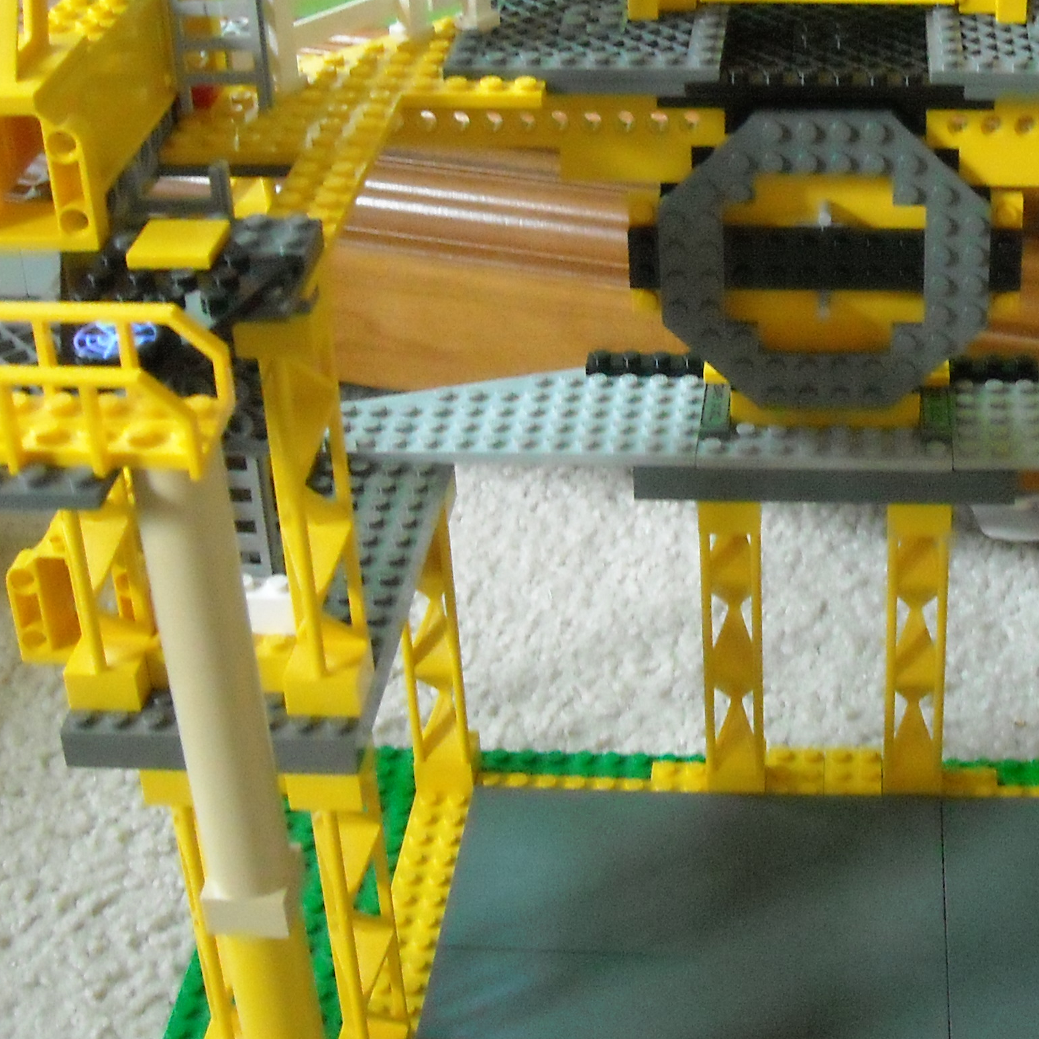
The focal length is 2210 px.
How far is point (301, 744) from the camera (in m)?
0.518
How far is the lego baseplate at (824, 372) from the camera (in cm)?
53.3
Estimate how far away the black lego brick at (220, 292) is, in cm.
43.7
